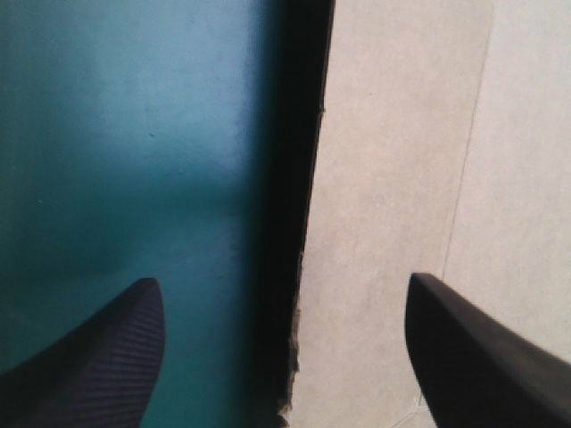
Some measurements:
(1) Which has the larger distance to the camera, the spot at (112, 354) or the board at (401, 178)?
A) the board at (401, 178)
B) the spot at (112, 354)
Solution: A
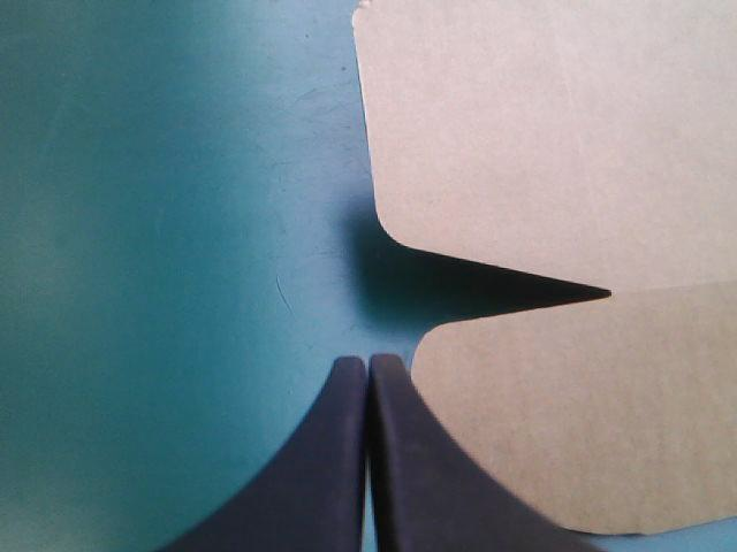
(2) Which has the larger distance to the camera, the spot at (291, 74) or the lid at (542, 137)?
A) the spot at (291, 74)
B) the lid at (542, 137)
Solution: A
